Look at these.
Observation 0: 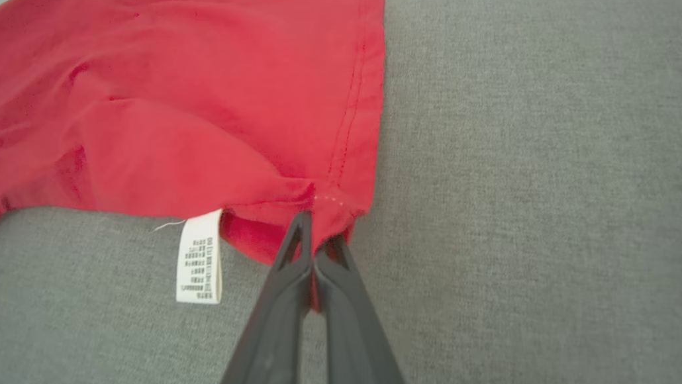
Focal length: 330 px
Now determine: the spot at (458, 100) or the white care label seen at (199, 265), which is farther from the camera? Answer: The spot at (458, 100).
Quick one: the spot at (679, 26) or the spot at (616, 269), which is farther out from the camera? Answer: The spot at (679, 26).
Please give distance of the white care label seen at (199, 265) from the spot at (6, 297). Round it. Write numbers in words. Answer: Sixteen centimetres.
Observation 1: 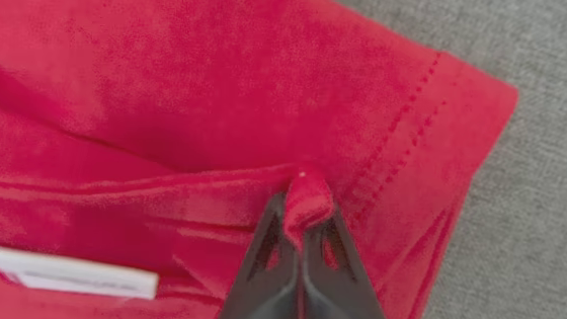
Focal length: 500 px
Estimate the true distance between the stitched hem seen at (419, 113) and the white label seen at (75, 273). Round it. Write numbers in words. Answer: Eight centimetres.
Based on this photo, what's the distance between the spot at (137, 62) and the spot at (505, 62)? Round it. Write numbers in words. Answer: Seven centimetres.
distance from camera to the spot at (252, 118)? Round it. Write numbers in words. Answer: Ten centimetres.
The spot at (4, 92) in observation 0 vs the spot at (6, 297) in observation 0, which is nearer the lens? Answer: The spot at (6, 297) in observation 0.
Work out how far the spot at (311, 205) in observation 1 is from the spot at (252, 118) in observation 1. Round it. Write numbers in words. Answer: Two centimetres.
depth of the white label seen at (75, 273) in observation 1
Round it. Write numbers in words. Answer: Eleven centimetres.
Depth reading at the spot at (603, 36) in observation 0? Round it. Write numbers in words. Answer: Nineteen centimetres.
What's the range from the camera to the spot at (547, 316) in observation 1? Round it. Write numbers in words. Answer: Eleven centimetres.
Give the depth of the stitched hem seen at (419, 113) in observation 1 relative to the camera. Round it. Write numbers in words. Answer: Nine centimetres.
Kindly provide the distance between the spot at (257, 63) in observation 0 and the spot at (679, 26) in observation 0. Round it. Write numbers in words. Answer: Twenty-six centimetres.
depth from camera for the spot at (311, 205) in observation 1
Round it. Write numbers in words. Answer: Nine centimetres.
